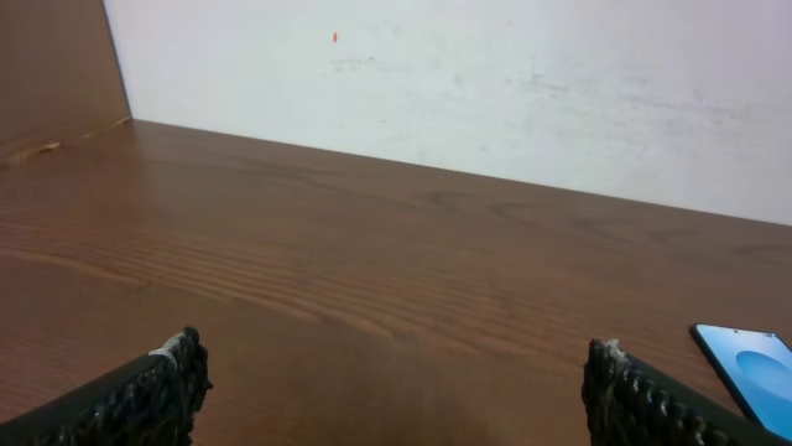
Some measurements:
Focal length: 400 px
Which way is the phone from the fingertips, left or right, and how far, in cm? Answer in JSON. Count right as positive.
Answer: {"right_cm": 29}
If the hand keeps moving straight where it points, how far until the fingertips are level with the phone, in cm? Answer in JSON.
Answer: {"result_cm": 18}
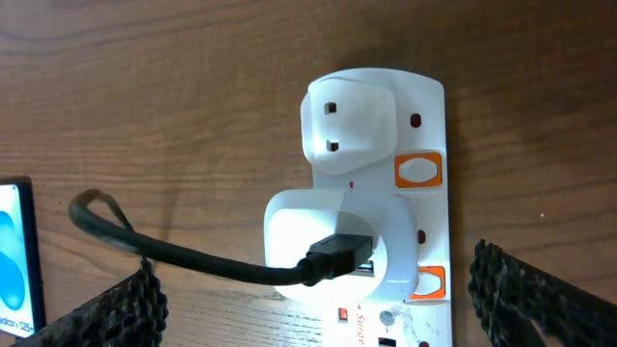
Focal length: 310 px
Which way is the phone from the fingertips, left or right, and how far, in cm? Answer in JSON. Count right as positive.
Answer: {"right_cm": -28}
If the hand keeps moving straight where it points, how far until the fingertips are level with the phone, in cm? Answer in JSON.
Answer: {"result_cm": 15}
